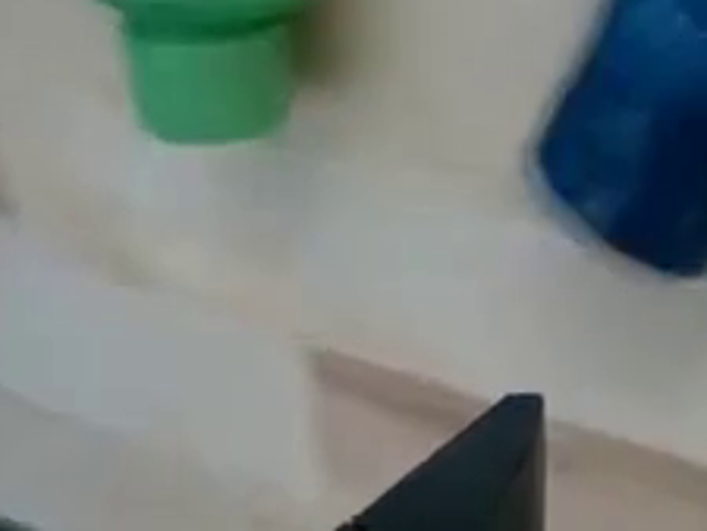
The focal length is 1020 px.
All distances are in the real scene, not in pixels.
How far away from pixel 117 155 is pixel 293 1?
0.072m

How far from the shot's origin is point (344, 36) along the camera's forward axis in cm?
16.0

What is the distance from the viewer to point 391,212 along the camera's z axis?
0.568 ft

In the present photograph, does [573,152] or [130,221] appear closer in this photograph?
[573,152]

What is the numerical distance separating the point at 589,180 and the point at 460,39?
0.122ft

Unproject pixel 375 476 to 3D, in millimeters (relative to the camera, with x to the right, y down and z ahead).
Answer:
(5, 43, 211)

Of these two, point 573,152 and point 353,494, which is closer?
point 573,152

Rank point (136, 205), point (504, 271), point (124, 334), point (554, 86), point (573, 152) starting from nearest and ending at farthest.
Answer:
point (573, 152) < point (554, 86) < point (504, 271) < point (136, 205) < point (124, 334)

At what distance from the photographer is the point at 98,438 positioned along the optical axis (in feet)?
0.853

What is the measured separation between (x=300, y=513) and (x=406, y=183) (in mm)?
95

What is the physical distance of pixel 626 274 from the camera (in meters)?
0.153

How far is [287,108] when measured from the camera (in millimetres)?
158

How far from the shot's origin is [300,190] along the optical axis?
0.598 ft

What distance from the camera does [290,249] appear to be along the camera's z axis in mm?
192

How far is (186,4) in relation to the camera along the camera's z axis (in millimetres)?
143

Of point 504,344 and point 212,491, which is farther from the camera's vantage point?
point 212,491

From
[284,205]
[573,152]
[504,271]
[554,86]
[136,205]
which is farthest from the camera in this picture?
[136,205]

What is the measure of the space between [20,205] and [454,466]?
0.165 metres

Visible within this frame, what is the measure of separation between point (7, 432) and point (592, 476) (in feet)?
0.536

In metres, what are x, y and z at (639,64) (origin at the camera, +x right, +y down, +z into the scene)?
(0.032, -0.023, 0.111)

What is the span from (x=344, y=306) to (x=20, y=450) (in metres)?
0.129

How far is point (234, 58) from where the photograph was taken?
14.8cm

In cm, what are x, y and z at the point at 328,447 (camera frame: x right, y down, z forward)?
(-0.4, 3.7, 21.4)
